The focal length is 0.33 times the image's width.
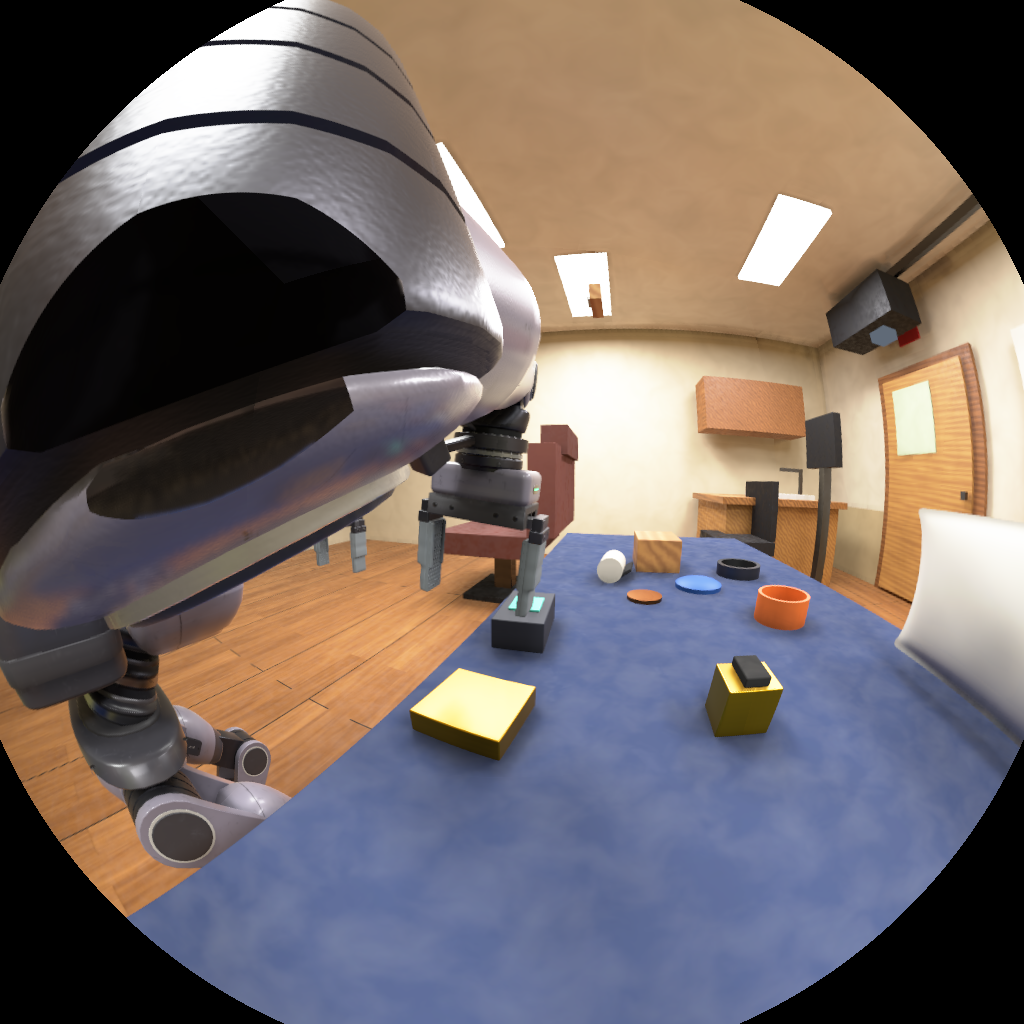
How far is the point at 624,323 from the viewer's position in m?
3.93

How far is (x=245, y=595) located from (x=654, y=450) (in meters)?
4.98

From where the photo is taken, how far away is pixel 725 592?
68.3cm

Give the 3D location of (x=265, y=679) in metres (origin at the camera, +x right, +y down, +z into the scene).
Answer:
(-1.308, 0.889, 1.301)

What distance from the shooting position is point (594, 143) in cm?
115.6

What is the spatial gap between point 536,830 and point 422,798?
95 millimetres

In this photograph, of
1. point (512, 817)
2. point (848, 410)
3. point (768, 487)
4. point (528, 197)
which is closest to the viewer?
point (512, 817)

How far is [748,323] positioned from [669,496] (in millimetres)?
2680

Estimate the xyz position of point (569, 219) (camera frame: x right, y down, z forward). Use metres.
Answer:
(0.471, -2.397, 2.009)

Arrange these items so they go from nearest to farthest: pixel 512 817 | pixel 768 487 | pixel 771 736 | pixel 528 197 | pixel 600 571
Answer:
pixel 512 817
pixel 771 736
pixel 600 571
pixel 528 197
pixel 768 487

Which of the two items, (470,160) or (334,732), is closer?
(334,732)

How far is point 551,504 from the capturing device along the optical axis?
7.549 feet

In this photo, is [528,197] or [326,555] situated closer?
[326,555]

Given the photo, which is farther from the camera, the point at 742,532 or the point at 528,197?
the point at 742,532

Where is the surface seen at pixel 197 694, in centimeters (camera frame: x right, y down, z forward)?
(-157.9, 91.6, 98.3)

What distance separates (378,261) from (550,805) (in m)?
0.31

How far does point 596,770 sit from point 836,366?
5574 millimetres

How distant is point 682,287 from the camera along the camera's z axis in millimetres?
2799

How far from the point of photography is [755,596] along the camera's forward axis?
63.2 cm

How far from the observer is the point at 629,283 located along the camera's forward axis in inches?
115.12

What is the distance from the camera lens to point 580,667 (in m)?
0.42

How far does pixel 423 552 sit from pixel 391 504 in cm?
543.3

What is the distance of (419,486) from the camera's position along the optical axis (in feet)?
17.11
